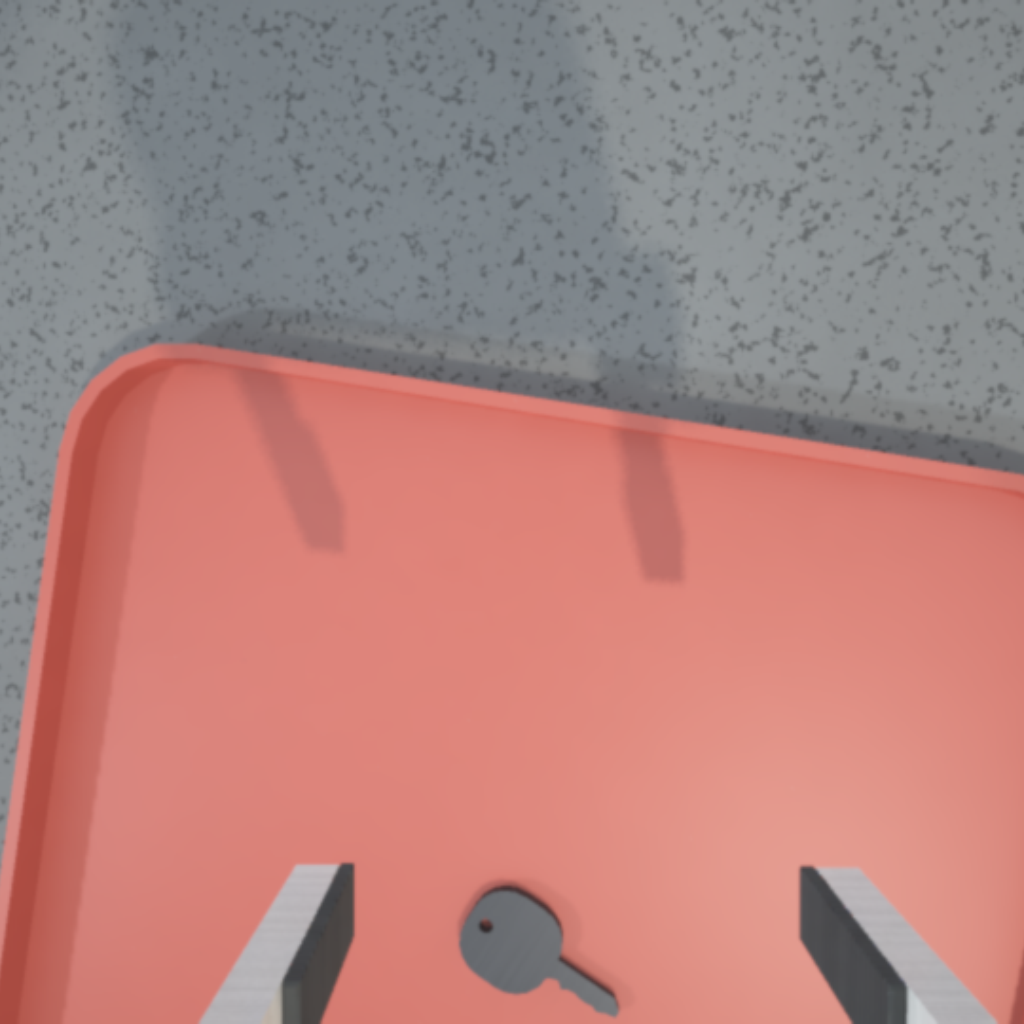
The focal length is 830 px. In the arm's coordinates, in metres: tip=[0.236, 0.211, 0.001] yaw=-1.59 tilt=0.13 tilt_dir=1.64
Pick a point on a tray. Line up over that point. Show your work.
Tray: at (545, 700)
Spot straight below the gripper: (598, 737)
Error right in the image: about -0.015 m
Error up in the image: about 0.011 m
Image right, in the arm's axes = (cos(yaw), sin(yaw)) = (cos(-1.59), sin(-1.59)) = (-0.019, -1.000)
Image up, in the arm's axes = (-sin(yaw), cos(yaw)) = (1.000, -0.019)
Move = error right * image right + error up * image up = -0.015 * (-0.019, -1.000) + 0.011 * (1.000, -0.019) = (0.011, 0.015) m
New position = tip + move = (0.236, 0.211) + (0.011, 0.015) = (0.247, 0.226) m
Length of the move = sqrt(0.011^2 + 0.015^2) = 0.019 m
Lined up before the move (within 0.02 m)? 0.019 < 0.02, so yes
